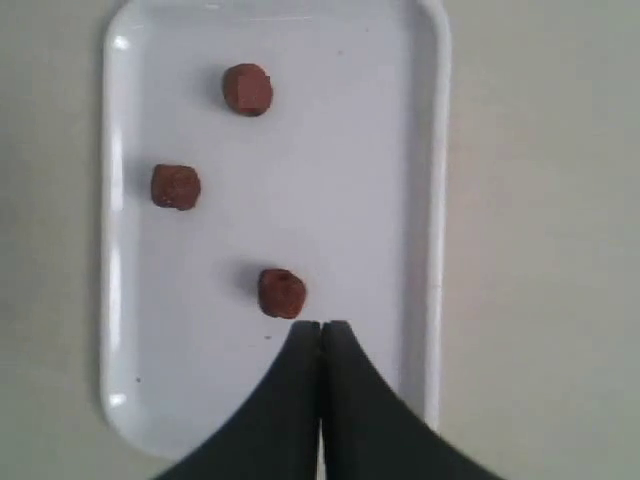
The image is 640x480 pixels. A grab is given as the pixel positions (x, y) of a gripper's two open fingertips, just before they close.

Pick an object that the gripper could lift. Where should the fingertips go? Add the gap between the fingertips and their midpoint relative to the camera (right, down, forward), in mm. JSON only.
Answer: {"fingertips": [[235, 134], [273, 50]], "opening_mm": 48, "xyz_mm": [-34, -68, 263]}

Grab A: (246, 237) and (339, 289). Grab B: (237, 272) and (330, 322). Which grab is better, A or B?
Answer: B

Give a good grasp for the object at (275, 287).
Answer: [[266, 247], [307, 334]]

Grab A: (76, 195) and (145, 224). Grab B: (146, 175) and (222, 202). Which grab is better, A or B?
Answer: B

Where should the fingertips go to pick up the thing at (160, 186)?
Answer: [[136, 184], [235, 190]]

